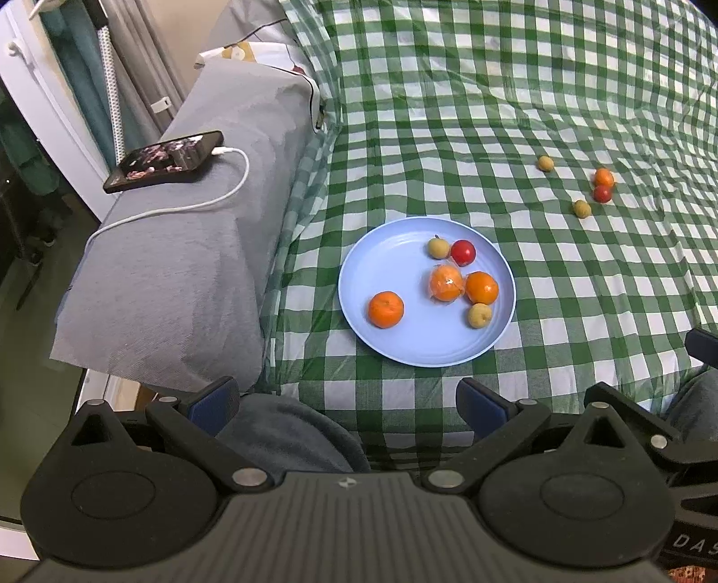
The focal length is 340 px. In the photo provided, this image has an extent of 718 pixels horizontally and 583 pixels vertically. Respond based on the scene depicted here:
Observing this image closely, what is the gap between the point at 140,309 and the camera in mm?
237

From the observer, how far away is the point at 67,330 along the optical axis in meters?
0.22

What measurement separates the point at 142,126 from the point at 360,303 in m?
0.77

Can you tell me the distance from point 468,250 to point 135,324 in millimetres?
353

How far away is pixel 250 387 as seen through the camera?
1.083ft

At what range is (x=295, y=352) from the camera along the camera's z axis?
14.01 inches

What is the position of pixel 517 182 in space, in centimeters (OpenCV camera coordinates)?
(26.7, -18.6, 46.1)

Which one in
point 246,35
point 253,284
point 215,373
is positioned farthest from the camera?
point 246,35

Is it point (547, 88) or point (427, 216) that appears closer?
point (427, 216)

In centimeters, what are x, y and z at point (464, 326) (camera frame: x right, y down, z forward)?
(12.3, 3.0, 34.4)

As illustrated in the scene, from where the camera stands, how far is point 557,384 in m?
0.30

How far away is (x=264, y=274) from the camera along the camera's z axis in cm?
37.5

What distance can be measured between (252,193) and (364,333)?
0.646 feet

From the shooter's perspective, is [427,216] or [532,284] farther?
[427,216]

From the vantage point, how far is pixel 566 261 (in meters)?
0.37

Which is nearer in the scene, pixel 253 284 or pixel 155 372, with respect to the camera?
pixel 155 372

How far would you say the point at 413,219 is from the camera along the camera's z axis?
0.41 meters

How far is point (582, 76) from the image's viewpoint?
0.47 m

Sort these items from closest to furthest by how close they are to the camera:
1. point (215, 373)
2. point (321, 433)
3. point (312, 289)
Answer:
point (215, 373) < point (321, 433) < point (312, 289)

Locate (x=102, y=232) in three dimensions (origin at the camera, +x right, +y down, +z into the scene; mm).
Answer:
(-261, -69, 275)

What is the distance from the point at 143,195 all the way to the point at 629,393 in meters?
0.58

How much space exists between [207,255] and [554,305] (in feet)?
1.25

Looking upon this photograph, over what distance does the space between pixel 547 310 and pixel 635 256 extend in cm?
21.0
